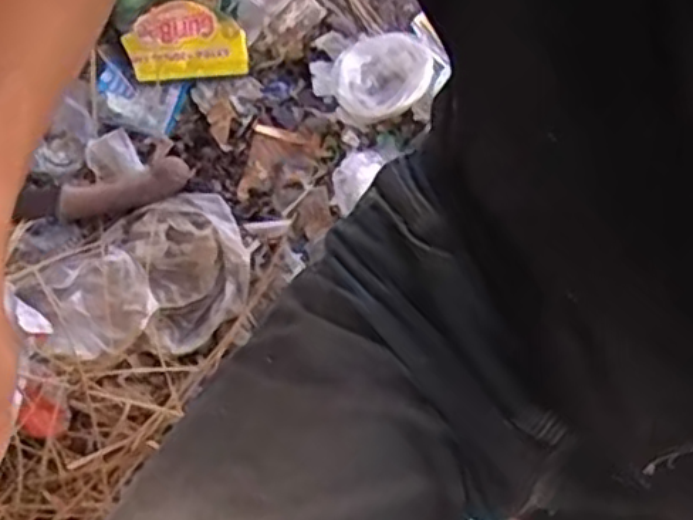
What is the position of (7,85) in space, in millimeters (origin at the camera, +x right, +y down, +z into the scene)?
(-148, -76, 378)

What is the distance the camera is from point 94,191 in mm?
875

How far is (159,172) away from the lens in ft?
2.903

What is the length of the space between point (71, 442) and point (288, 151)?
0.359 metres

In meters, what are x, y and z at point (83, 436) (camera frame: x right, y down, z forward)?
(-0.237, 0.159, 0.768)

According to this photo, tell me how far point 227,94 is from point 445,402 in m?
0.539

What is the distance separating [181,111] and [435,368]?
20.59 inches

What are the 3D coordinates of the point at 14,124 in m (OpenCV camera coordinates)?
(-0.147, -0.060, 0.382)

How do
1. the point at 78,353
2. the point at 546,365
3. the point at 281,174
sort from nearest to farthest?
1. the point at 546,365
2. the point at 78,353
3. the point at 281,174

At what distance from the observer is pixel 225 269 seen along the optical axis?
0.836m

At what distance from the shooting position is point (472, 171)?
1.422 ft

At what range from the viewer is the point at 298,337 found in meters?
0.509

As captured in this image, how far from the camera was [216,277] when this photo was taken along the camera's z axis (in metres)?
0.827

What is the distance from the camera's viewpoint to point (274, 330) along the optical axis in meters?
0.521

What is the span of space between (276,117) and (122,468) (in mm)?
389

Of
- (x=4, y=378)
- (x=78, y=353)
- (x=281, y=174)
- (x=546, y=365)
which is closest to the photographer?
(x=4, y=378)

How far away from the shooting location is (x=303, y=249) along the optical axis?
0.858 metres

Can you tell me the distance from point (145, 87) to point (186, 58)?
54 millimetres

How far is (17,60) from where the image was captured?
38.1 centimetres

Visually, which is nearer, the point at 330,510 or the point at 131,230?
the point at 330,510

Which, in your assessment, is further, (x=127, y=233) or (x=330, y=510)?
(x=127, y=233)

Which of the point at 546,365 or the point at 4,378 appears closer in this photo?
the point at 4,378

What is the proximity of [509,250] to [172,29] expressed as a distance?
23.27 inches
